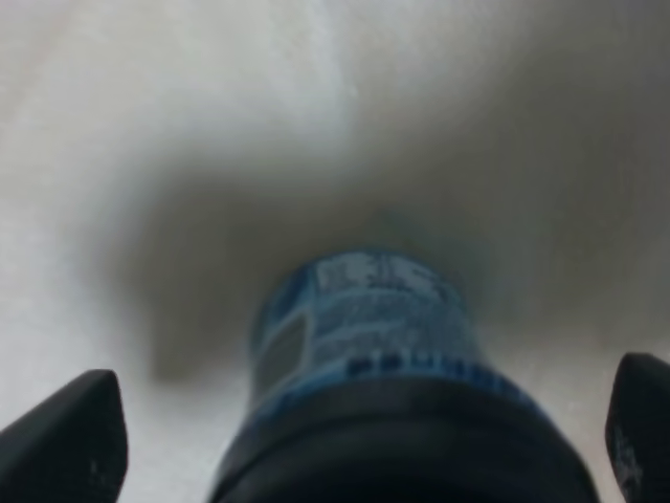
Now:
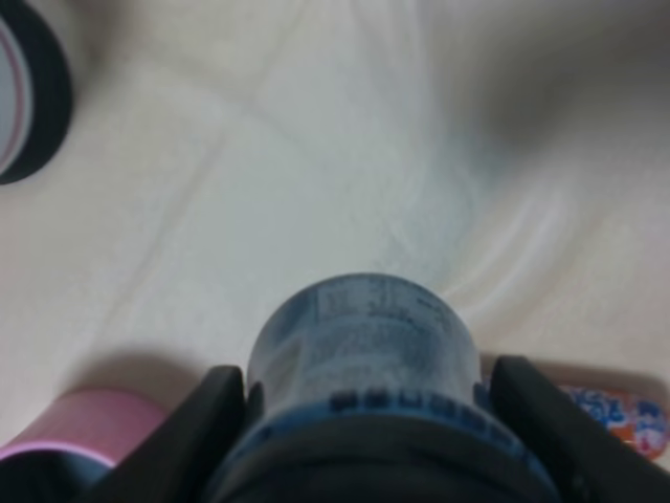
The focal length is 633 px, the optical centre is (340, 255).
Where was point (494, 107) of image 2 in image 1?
[454, 162]
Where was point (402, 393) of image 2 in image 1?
on the gripper
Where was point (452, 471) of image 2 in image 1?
on the gripper
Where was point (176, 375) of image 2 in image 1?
out of view
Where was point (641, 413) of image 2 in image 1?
out of view
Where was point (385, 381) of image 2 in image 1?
moved
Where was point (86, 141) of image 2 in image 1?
out of view
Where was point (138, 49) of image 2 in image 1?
out of view
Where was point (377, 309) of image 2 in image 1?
moved
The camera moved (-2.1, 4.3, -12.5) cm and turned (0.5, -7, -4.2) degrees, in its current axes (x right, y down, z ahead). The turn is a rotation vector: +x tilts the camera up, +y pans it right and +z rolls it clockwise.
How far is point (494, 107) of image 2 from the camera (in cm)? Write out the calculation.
In image 1: (454, 162)
Lens distortion: small
With the camera's turn undone = (454, 162) rotated by (-0.5, 7, 4.2) degrees = (542, 177)
Parallax in y = 177 - 107 = 70 px
Pixels from centre = 177 - 255 = -78 px
Depth = (focal length * move down - pixels from centre * move ahead) / parallax = (633 * 4.3 - (-78) * (-12.5)) / 70 = (2721.9 - 975) / 70 = 1746.9 / 70 = 25.0 cm
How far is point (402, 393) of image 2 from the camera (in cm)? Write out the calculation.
In image 1: it moves with the camera, so can't triangulate
Depth by eye ~ 8.5 cm
